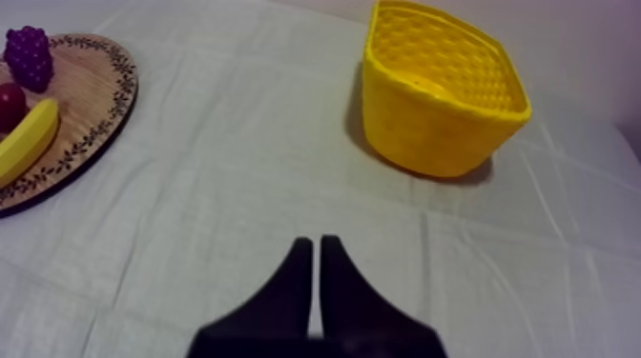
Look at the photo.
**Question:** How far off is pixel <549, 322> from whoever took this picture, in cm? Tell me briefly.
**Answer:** Pixel <549, 322> appears at a camera distance of 29.5 cm.

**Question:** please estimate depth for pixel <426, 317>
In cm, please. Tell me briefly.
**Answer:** The range from the camera to pixel <426, 317> is 27.7 cm.

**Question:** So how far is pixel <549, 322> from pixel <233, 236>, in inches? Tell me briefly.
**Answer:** The real-world distance between pixel <549, 322> and pixel <233, 236> is approximately 12.0 in.

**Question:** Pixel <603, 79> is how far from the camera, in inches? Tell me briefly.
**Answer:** From the viewpoint of this photo, pixel <603, 79> is 23.3 in away.

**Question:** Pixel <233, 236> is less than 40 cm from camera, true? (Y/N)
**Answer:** Y

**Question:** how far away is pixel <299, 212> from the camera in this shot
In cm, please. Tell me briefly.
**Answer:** In camera coordinates, pixel <299, 212> has a depth of 31.6 cm.

